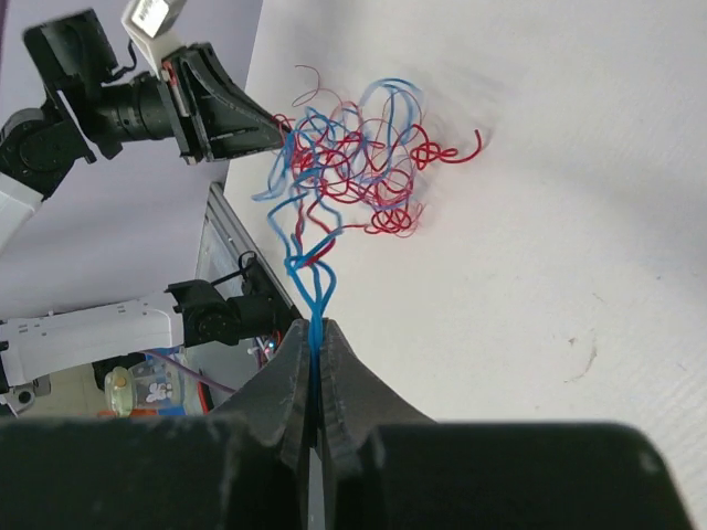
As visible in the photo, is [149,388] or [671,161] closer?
[671,161]

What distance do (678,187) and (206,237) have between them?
0.791 metres

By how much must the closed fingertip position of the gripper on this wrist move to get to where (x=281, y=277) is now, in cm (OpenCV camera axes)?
(-9.2, -0.1, 52.6)

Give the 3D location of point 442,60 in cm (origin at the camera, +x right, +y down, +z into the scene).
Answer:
(7.5, -17.5, 41.2)

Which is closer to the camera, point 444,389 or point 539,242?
point 539,242

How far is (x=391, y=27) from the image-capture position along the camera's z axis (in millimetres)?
460

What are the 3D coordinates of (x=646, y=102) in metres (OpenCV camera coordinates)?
(0.173, -0.096, 0.293)

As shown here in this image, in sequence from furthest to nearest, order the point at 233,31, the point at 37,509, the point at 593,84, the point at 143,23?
the point at 233,31 → the point at 143,23 → the point at 593,84 → the point at 37,509

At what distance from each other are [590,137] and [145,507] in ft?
1.146

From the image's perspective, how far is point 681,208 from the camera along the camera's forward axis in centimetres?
28.2

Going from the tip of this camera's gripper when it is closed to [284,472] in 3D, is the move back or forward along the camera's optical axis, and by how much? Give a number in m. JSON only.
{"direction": "back", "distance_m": 0.102}

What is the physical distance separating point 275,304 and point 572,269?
1.425 ft

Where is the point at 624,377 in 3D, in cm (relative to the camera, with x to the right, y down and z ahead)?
(17.1, 7.1, 31.2)

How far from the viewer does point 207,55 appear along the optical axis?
16.82 inches

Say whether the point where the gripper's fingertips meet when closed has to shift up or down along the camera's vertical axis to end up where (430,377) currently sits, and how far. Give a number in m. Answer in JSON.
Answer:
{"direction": "down", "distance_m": 0.085}

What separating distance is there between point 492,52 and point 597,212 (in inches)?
5.89

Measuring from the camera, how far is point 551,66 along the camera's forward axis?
0.337 m

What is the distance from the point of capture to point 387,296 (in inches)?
19.36

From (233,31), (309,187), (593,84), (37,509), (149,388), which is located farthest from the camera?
(149,388)

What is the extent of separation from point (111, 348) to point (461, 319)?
1.359 feet

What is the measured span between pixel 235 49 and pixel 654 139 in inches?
24.92

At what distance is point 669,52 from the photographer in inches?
11.10

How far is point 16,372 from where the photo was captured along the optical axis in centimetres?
48.8

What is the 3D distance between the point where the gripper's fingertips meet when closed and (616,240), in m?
0.243

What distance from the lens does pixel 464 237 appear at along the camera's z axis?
407mm

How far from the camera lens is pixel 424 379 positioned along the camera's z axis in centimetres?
45.5

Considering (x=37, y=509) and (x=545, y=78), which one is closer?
(x=37, y=509)
